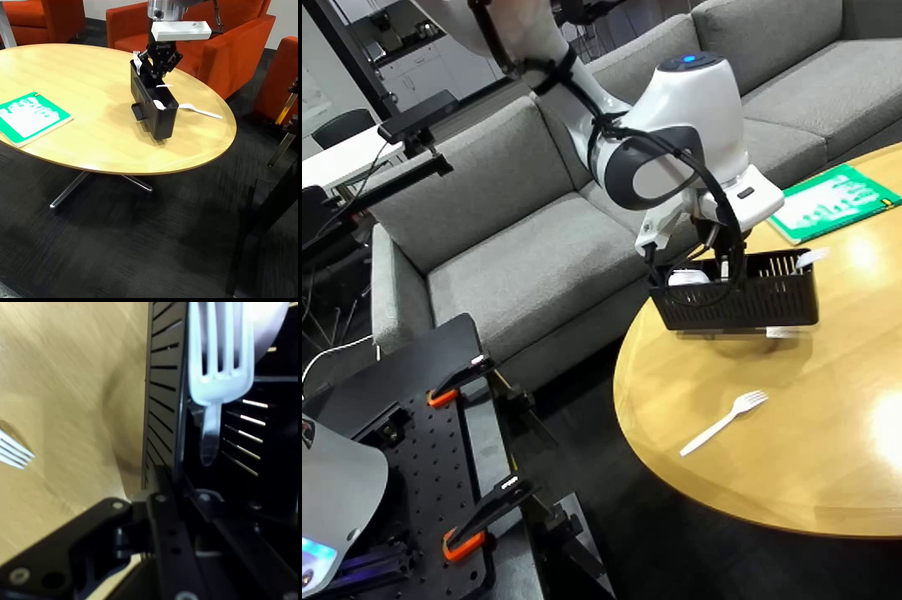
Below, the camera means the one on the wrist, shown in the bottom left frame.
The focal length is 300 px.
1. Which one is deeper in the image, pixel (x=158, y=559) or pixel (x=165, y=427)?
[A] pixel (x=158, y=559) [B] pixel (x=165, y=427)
[B]
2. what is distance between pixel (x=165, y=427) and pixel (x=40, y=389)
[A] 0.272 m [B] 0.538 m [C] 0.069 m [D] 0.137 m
[D]
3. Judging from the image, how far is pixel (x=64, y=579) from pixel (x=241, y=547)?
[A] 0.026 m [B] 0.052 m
[B]
